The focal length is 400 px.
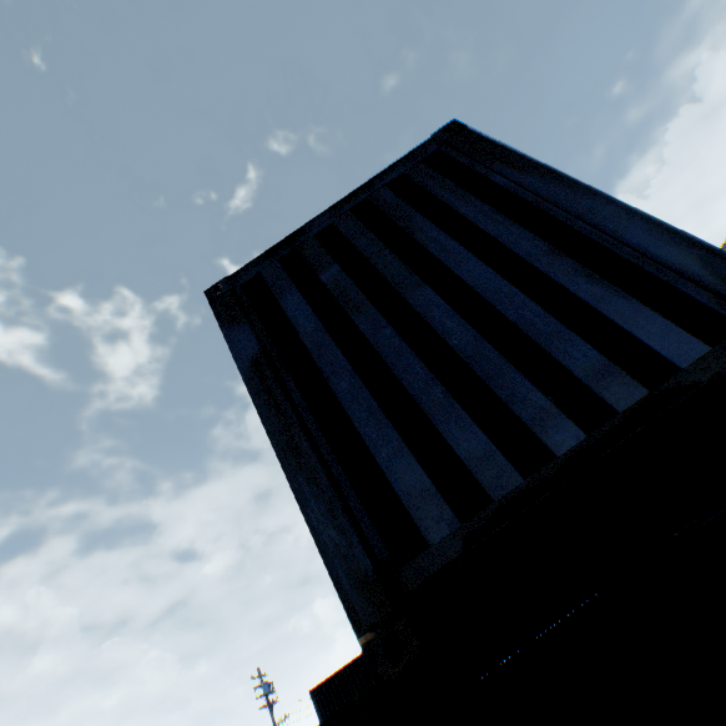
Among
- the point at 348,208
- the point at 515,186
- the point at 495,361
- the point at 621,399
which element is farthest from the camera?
the point at 348,208

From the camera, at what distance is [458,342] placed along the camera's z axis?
2347 millimetres

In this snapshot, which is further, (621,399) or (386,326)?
(386,326)

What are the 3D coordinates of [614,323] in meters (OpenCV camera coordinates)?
(1.32, -0.20, 2.10)

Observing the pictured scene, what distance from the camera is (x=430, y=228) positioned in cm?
292

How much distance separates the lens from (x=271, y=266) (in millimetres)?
3310

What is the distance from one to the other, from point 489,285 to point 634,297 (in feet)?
2.51

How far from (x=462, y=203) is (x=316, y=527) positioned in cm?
240

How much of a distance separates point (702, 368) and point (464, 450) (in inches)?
45.4

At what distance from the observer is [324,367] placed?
8.46 feet

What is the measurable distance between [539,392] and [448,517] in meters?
0.78

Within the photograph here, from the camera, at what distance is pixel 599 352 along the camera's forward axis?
80.3 inches

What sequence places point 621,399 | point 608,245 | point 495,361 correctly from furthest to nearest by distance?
point 608,245, point 495,361, point 621,399

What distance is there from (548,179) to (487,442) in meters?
1.94

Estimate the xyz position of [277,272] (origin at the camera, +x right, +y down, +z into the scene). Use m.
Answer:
(-0.69, -0.72, 3.24)

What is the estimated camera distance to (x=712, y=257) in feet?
6.85

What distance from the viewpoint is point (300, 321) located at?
2.87 m

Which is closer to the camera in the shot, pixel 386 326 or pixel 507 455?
pixel 507 455

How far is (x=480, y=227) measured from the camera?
2.76m

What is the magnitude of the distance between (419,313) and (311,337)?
0.76 m

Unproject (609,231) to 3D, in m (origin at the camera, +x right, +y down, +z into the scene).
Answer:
(1.45, -0.77, 2.38)

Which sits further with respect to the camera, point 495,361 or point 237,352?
point 237,352

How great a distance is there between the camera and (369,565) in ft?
6.07
